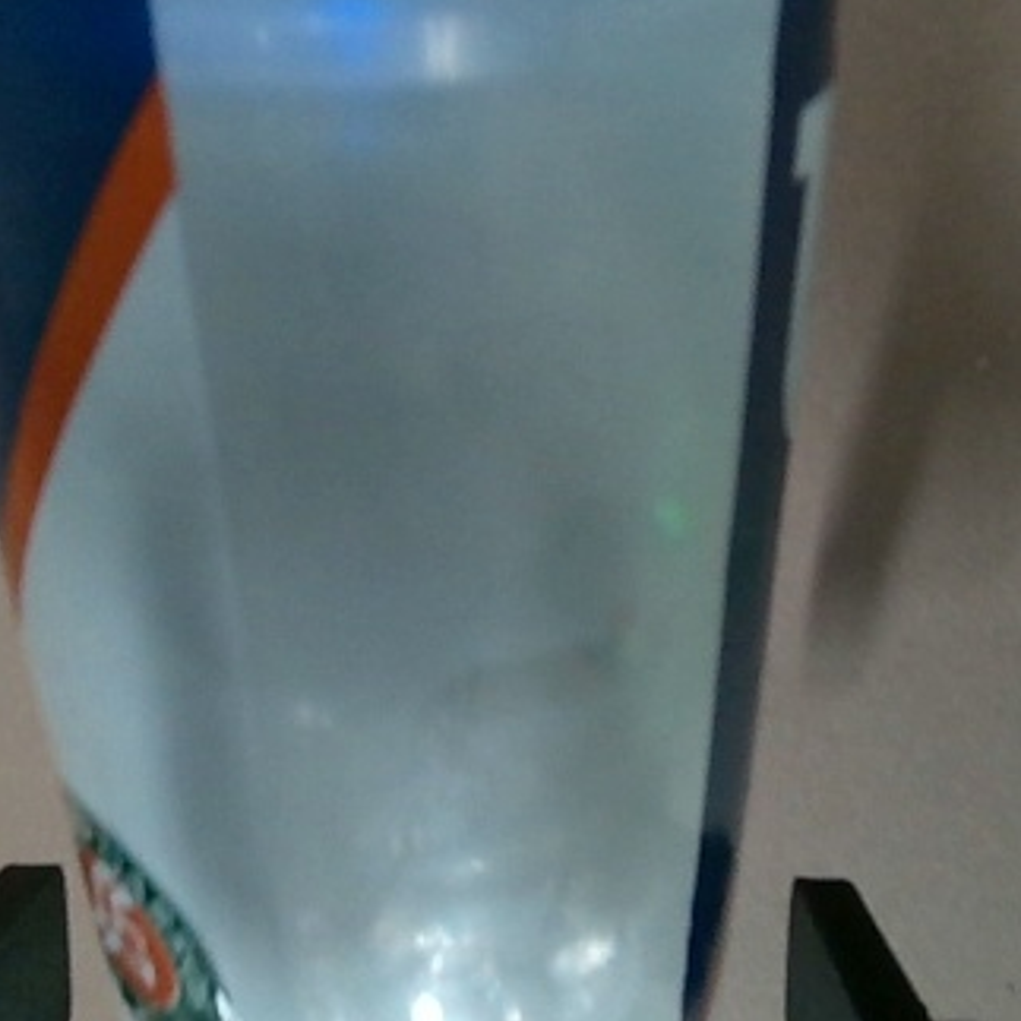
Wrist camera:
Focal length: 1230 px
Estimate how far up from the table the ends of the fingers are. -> I'd estimate 3.0 centimeters.
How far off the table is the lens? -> The camera is at 13.9 centimeters.
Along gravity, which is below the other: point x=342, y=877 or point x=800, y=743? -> It's point x=800, y=743.
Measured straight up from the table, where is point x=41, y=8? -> Its height is 6.9 centimeters.
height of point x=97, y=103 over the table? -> Its height is 7.0 centimeters.
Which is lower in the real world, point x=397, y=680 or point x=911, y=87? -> Point x=911, y=87 is lower.
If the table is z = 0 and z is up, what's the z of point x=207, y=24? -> It's 7.1 centimeters up.
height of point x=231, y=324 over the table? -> Its height is 7.2 centimeters.
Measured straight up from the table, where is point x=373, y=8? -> Its height is 7.0 centimeters.
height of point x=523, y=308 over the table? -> It's 6.8 centimeters up.
